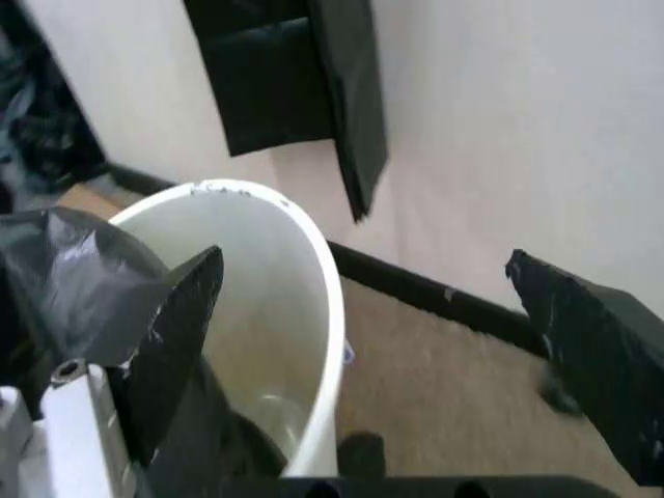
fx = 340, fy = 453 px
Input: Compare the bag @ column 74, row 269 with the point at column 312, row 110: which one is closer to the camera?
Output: the bag @ column 74, row 269
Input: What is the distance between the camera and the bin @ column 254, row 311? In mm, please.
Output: 380 millimeters
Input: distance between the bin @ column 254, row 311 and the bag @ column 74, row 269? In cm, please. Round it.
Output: 19 centimeters
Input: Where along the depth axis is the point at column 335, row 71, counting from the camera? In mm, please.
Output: 263 millimeters
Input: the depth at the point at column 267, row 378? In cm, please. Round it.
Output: 43 centimeters
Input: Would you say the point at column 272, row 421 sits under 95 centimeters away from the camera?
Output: yes
